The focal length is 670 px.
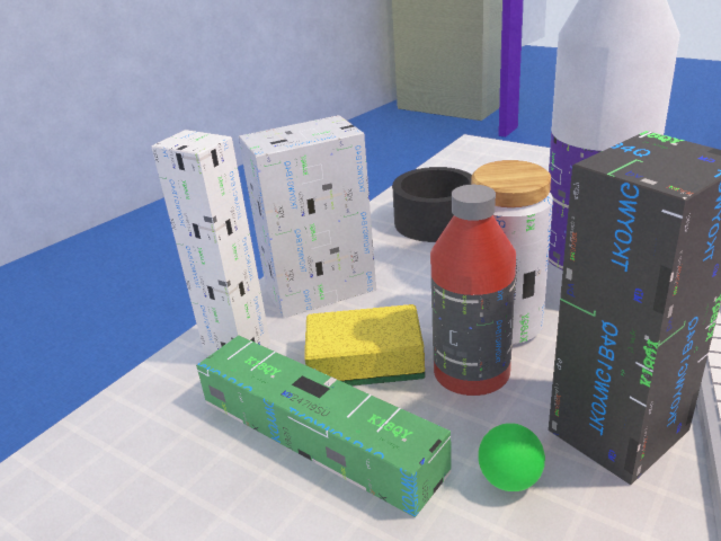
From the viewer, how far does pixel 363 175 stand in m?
0.586

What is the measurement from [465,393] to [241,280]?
0.198 metres

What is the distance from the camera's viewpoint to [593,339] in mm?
405

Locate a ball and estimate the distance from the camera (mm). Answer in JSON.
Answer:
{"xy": [512, 457], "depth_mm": 409}

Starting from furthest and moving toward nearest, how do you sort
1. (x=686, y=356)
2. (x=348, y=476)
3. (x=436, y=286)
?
(x=436, y=286) > (x=348, y=476) > (x=686, y=356)

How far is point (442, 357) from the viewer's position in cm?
51.0

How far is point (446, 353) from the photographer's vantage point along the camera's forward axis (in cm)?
50.2

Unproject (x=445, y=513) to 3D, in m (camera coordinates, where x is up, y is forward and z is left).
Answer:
(-0.154, 0.423, -0.054)

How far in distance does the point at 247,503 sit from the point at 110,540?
0.086m

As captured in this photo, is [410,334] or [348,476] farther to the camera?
[410,334]

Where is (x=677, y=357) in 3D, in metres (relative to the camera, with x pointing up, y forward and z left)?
(-0.053, 0.394, -0.191)

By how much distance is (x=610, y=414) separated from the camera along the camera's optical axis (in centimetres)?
41.8

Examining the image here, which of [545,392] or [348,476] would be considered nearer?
[348,476]

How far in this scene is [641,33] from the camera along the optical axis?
0.464 m

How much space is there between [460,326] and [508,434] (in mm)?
92

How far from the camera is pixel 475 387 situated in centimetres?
50.8

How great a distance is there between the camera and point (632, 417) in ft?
1.323

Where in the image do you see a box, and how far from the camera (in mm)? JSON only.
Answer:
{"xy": [641, 294], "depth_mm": 363}

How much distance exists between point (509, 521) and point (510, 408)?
10.1 centimetres
